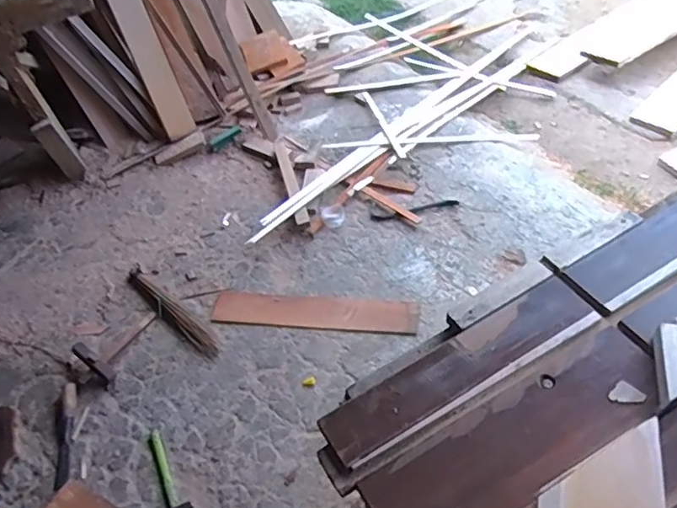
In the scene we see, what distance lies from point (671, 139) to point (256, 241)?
1561 millimetres

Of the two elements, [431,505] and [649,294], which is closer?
[431,505]

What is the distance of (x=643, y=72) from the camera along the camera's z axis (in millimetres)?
2426

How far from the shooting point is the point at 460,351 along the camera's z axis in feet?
2.157

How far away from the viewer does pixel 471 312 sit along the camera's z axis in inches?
27.19

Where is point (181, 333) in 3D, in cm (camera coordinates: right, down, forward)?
(-46.5, 23.5, 169.1)

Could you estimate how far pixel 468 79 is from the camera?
2356mm

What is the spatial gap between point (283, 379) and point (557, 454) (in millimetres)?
1083

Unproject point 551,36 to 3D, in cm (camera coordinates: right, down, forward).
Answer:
(95.5, -97.6, 260.0)

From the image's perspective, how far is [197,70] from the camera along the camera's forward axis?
7.474 ft

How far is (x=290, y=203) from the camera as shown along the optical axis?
6.434 ft

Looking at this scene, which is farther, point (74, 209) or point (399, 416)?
point (74, 209)

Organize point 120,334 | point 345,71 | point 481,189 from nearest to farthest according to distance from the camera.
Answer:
1. point 120,334
2. point 481,189
3. point 345,71

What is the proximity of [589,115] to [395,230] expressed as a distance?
0.991 m

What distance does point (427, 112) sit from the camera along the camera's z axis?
89.17 inches

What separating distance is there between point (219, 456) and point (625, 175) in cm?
164.4

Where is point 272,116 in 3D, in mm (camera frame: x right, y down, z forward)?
(-260, -539, 2257)

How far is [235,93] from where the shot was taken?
232.5 cm

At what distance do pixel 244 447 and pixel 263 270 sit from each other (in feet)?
1.939

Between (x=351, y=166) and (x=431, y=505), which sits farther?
(x=351, y=166)

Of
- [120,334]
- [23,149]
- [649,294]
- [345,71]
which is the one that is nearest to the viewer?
[649,294]

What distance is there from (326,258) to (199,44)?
1.089 meters

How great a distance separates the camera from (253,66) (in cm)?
239.6
